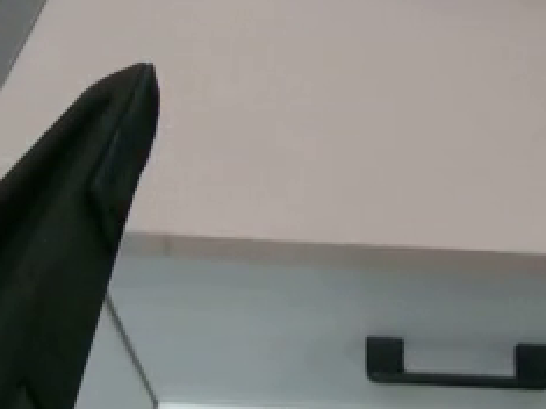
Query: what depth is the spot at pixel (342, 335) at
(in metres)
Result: about 0.396 metres
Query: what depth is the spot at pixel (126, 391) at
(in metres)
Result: about 0.495 metres
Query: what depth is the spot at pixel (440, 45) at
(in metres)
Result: about 0.368 metres
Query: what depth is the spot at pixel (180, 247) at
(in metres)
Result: about 0.316 metres
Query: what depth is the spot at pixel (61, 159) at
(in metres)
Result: about 0.109 metres
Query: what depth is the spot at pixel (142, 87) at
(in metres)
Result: about 0.125 metres
